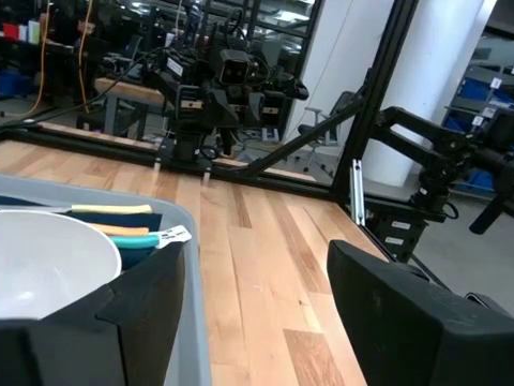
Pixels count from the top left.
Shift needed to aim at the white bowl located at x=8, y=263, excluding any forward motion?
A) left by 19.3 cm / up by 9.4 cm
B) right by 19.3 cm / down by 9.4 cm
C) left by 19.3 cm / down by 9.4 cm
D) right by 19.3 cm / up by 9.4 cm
C
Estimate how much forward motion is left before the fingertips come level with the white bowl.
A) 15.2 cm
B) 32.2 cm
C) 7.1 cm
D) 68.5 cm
A
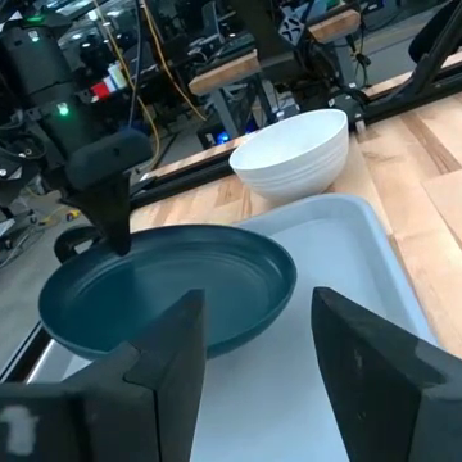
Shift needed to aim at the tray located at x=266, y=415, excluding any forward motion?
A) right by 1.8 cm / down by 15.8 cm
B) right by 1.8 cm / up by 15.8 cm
A
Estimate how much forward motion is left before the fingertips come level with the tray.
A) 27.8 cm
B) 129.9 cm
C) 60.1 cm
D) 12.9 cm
D
